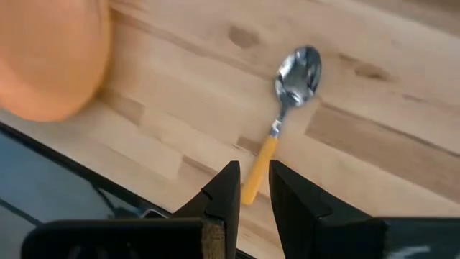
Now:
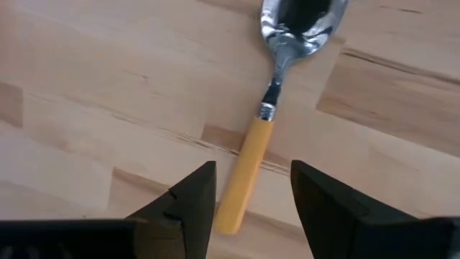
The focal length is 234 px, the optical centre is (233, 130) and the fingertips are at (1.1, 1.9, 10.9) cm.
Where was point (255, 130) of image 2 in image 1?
[267, 143]
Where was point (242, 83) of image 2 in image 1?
[262, 115]
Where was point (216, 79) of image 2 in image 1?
[248, 111]
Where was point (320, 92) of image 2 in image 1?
[306, 125]
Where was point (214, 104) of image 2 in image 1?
[245, 125]
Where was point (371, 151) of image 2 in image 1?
[336, 162]
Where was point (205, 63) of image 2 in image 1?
[242, 102]
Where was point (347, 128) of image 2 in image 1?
[321, 147]
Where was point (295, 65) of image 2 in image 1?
[293, 108]
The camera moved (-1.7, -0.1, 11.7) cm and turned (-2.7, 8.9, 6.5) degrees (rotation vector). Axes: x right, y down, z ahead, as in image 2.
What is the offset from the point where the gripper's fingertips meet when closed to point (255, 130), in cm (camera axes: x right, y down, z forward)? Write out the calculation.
In image 1: (267, 143)
Lens distortion: small
With the camera's turn undone = (267, 143) rotated by (2.7, -8.9, -6.5) degrees = (231, 130)
Disparity in x = 231 - 255 = -24 px
Pixels from centre = 231 - 233 = -2 px
Depth = (focal length * move right - pixels from centre * move ahead) / disparity = (234 * (-1.7) - (-2) * 11.7) / (-24) = (-397.8 - (-23.4)) / (-24) = -374.4 / (-24) = 15.6 cm
Right of the camera = (x - centre x) * depth / focal length = (255 - 233) * 15.6 / 234 = 1.5 cm
Down from the camera = (y - centre y) * depth / focal length = (130 - 130) * 15.6 / 234 = 0.0 cm
From the fingertips = (right, down, depth) - fingertips = (1.5, 0.0, 15.6) - (1.1, 1.9, 10.9) = (0.4, -1.9, 4.7) cm
Is that point where the fingertips would close? no
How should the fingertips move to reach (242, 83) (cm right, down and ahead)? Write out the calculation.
In image 1: (262, 115)
Lens distortion: small
With the camera's turn undone = (262, 115) rotated by (2.7, -8.9, -6.5) degrees = (223, 103)
Disparity in y = 103 - 83 = 20 px
Pixels from centre = 103 - 130 = -27 px
Depth = (focal length * move down - pixels from centre * move ahead) / disparity = (234 * (-0.1) - (-27) * 11.7) / 20 = (-23.4 - (-315.9)) / 20 = 292.5 / 20 = 14.6 cm
Right of the camera = (x - centre x) * depth / focal length = (242 - 233) * 14.6 / 234 = 0.6 cm
Down from the camera = (y - centre y) * depth / focal length = (83 - 130) * 14.6 / 234 = -2.9 cm
From the fingertips = (right, down, depth) - fingertips = (0.6, -2.9, 14.6) - (1.1, 1.9, 10.9) = (-0.5, -4.8, 3.7) cm
Is that point where the fingertips would close? no
